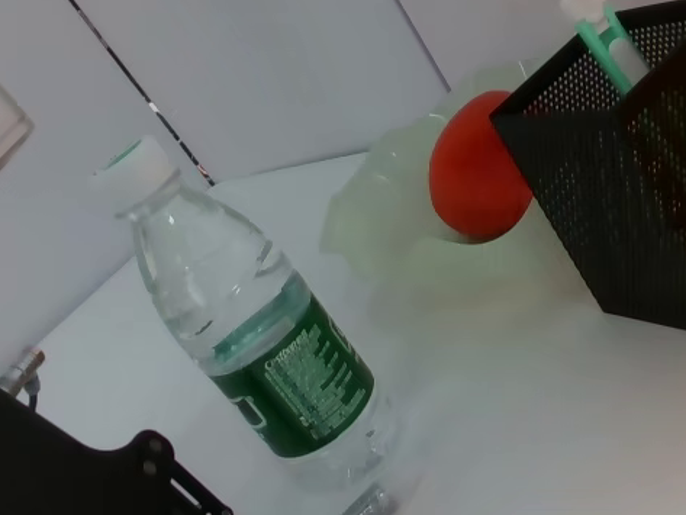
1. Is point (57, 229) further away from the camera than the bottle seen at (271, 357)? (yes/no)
yes
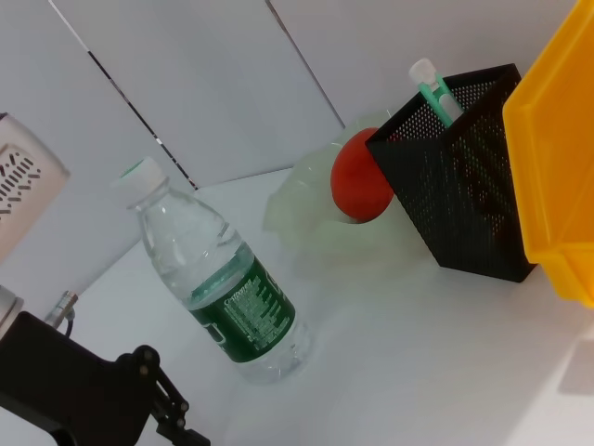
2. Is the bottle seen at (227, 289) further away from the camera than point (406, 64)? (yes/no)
no
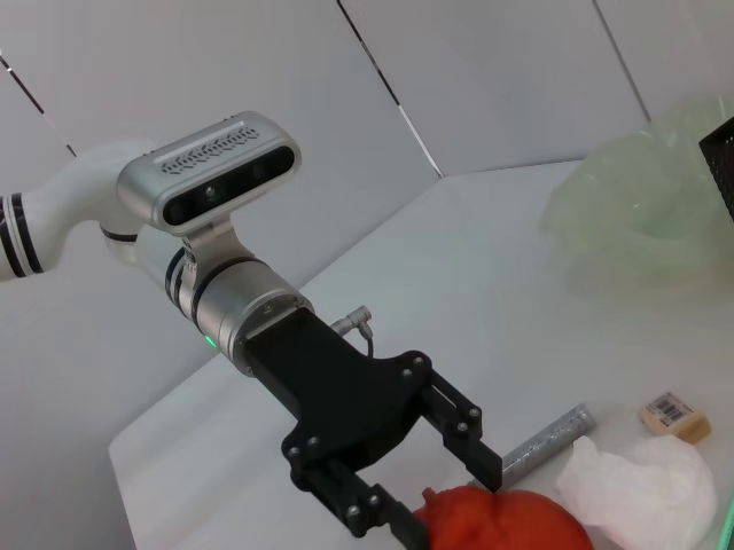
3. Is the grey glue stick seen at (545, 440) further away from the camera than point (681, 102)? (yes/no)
no
